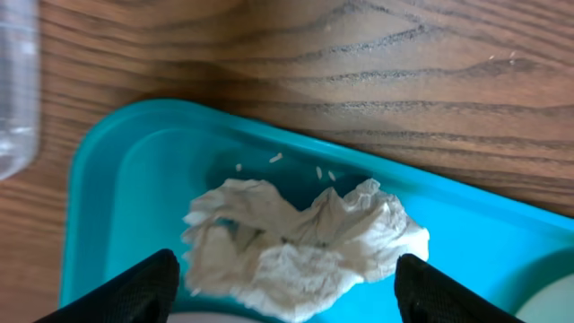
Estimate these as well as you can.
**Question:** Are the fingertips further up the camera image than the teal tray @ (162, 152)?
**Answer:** no

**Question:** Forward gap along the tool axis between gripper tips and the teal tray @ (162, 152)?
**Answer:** 0.055 m

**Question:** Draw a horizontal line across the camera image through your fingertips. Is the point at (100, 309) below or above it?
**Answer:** below

